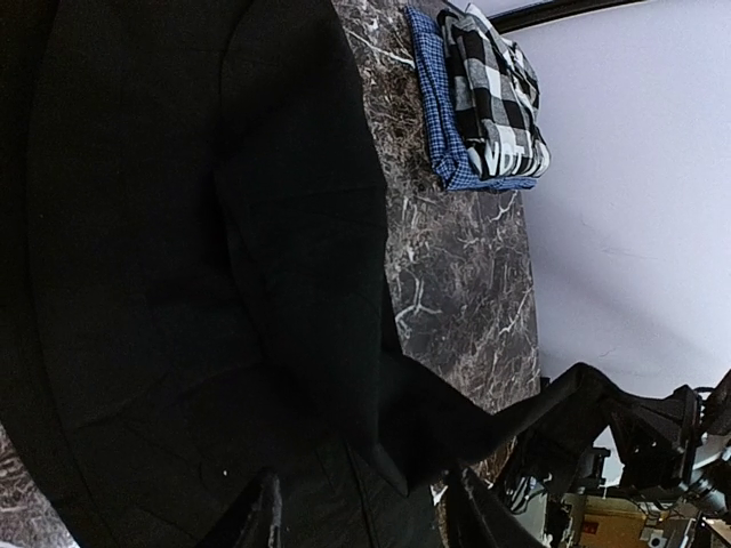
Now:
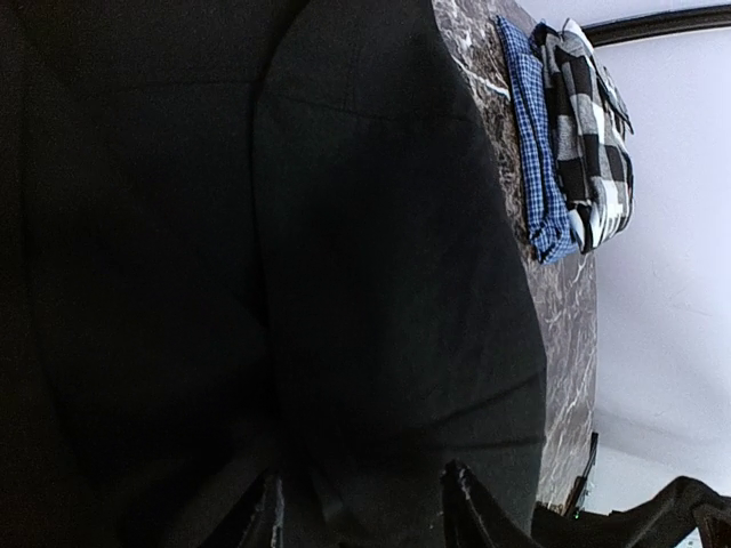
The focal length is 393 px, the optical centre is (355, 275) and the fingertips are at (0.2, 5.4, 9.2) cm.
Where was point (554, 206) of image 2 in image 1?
[452, 143]
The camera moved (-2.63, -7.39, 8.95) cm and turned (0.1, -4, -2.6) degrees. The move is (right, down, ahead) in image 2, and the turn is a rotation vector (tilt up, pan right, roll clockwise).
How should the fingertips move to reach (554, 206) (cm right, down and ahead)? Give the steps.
Same point in image 1: (452, 143)
Lens distortion: too large to triangulate
Depth ~ 27.9 cm
Right of the camera ~ 15.7 cm
Down from the camera ~ -5.5 cm
From the fingertips = (right, down, depth) - fingertips = (15.7, -5.5, 27.9) - (0.2, 5.4, 9.2) = (15.5, -10.9, 18.7) cm
Between the fingers? no
